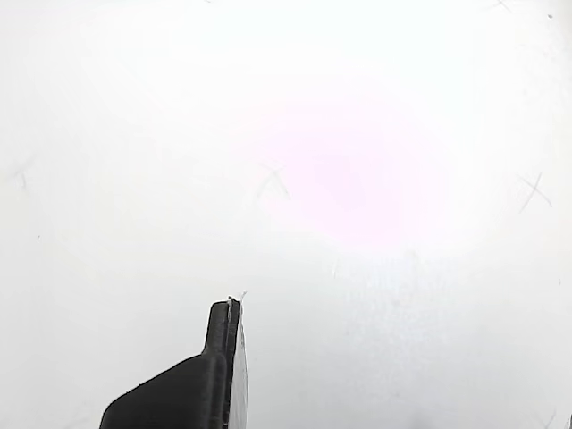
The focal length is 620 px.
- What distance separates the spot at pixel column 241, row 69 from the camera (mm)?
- about 233 millimetres
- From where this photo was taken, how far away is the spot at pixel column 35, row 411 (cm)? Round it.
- about 18 centimetres
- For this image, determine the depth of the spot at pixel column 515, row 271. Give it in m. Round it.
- about 0.21 metres
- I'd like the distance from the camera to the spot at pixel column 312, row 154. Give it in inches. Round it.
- about 9 inches
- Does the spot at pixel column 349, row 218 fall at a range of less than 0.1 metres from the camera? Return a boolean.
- false
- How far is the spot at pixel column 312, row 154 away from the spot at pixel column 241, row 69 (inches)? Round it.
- about 2 inches
